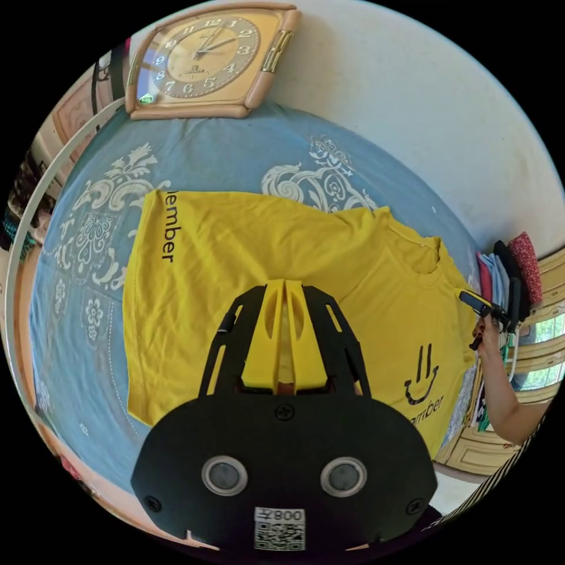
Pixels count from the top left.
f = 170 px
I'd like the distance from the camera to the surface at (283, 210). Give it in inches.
The surface at (283, 210) sits about 8.8 in away.
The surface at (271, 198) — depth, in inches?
8.7 in from the camera.
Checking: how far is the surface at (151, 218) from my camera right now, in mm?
The camera is 167 mm from the surface at (151, 218).
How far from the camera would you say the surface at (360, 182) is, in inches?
It's 11.5 in away.
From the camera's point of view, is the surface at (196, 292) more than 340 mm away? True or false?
false
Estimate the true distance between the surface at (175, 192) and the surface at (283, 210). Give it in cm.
Straight line: 16.0 cm.
